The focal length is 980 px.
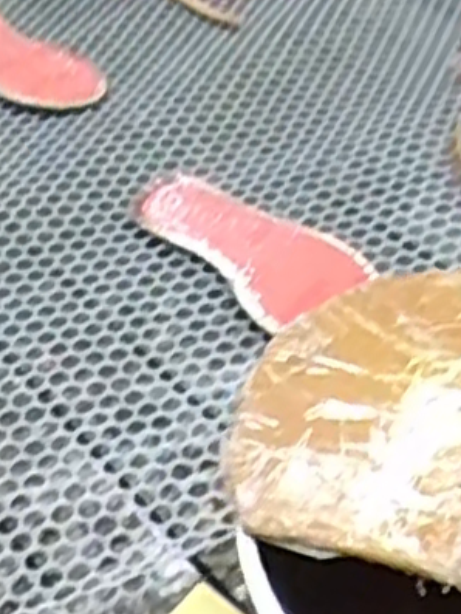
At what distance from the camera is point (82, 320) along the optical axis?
0.651 m

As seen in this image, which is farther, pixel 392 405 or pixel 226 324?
pixel 226 324

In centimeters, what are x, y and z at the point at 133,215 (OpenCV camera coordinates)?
(-6.9, -6.5, 71.8)

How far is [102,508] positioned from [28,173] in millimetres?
317

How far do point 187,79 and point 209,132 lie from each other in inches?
2.92

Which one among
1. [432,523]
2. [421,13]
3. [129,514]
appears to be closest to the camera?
[432,523]

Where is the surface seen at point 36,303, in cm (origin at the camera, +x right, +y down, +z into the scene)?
(-12.8, -0.1, 66.6)

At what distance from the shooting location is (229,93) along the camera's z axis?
824 mm

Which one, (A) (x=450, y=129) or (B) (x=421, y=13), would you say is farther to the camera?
(B) (x=421, y=13)

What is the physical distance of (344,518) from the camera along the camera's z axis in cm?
40.5

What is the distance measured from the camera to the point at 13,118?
819 millimetres

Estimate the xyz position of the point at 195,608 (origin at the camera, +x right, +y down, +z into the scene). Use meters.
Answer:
(-0.016, 0.142, 0.456)

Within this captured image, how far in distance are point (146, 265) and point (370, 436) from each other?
292 millimetres

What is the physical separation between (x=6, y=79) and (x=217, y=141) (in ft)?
0.653

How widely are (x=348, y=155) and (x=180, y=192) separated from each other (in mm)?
128

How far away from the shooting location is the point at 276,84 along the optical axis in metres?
0.830

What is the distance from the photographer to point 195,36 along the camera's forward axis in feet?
2.926

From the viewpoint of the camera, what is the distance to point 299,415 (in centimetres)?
44.4

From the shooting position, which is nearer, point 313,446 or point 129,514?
point 313,446

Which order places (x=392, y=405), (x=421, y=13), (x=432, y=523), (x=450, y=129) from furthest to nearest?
(x=421, y=13)
(x=450, y=129)
(x=392, y=405)
(x=432, y=523)

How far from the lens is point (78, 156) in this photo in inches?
30.47

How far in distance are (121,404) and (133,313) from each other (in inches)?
3.06

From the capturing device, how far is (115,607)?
0.481m
